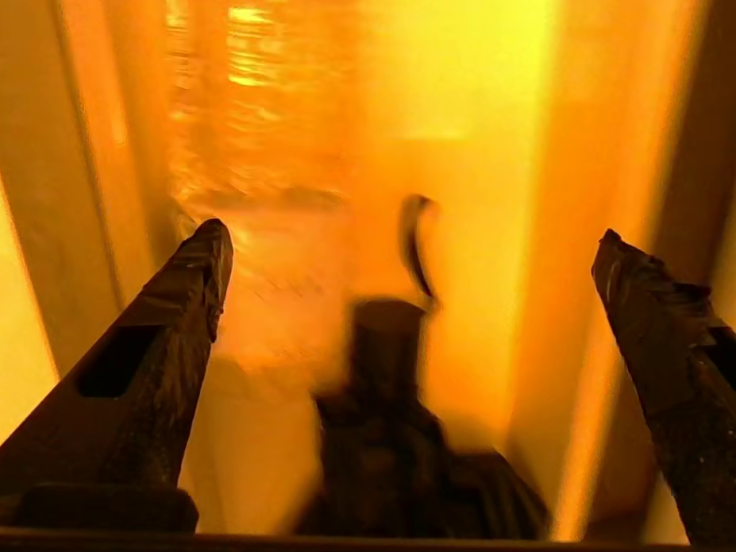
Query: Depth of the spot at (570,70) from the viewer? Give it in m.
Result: approximately 0.21 m
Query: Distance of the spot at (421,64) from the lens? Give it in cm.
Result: approximately 22 cm
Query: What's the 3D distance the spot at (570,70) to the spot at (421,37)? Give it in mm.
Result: approximately 64 mm
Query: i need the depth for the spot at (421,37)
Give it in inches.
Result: approximately 9 in
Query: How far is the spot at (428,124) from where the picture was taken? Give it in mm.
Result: approximately 237 mm
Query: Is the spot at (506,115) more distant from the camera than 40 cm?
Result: no
